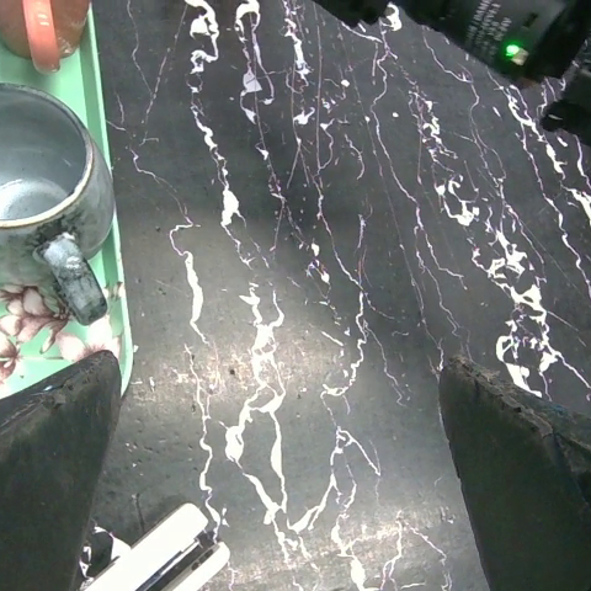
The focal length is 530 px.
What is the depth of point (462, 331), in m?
0.40
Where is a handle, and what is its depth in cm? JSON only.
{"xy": [59, 253], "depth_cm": 25.7}
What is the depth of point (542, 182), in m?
0.46
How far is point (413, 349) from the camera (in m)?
0.38
